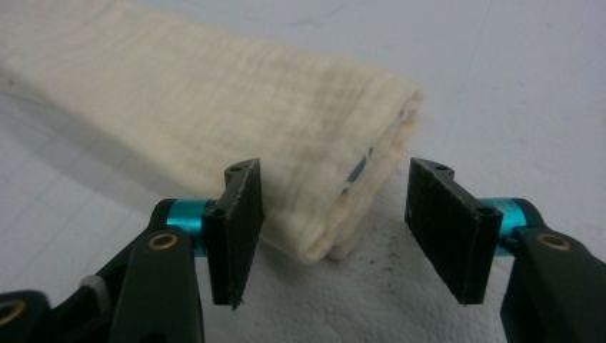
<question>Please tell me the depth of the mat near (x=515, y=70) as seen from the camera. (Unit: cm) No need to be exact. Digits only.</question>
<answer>14</answer>
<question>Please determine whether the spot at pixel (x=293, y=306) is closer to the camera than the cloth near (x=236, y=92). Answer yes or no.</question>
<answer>yes</answer>
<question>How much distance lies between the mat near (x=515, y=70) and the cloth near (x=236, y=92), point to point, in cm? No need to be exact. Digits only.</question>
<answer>13</answer>
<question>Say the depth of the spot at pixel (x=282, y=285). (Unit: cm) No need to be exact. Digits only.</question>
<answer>10</answer>
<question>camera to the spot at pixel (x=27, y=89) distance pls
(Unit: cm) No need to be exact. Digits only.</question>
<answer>15</answer>
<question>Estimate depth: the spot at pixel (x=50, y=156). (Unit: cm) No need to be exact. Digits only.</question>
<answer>13</answer>
